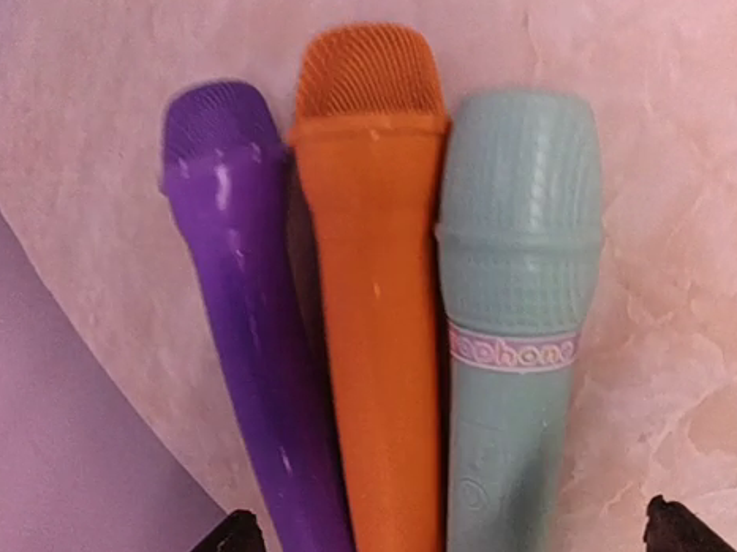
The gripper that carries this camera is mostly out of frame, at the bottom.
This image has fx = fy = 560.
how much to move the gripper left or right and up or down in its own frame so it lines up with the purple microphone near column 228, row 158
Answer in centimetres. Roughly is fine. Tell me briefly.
Go 7 centimetres left and 4 centimetres up.
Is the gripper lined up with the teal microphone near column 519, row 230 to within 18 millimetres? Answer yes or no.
No.
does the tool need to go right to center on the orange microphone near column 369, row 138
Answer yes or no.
No.
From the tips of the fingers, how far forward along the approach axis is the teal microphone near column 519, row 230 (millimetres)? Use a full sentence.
Moving straight along its axis, the tool tip reaches the level of the teal microphone near column 519, row 230 after 60 millimetres.
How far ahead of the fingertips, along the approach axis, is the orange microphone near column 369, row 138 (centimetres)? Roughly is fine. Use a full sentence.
Along the tool axis, the orange microphone near column 369, row 138 sits beyond the tool tip by 8 centimetres.
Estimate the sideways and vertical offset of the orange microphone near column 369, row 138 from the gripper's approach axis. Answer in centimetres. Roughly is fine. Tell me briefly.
The gripper should go 2 centimetres left and 5 centimetres up.
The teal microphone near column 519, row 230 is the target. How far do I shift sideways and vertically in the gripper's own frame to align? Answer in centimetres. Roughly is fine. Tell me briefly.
Move 2 centimetres right and 4 centimetres up.
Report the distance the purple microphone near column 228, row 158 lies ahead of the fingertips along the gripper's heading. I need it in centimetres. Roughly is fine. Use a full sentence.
In the pointing direction, the distance still to close between the jaws and the purple microphone near column 228, row 158 is 11 centimetres.
